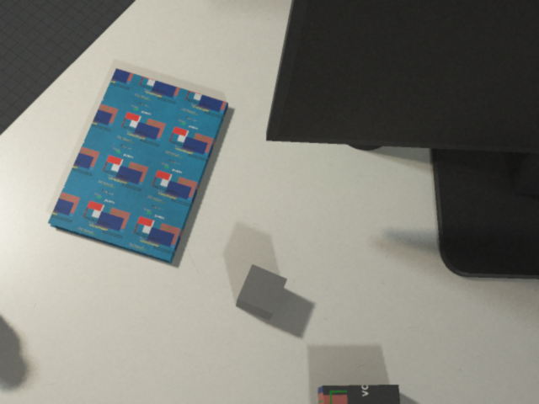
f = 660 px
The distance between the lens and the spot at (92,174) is 26.2 inches.
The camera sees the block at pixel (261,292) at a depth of 24.2 inches.
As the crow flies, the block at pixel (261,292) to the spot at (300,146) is 6.9 inches.
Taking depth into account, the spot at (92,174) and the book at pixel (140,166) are 1.9 inches apart.
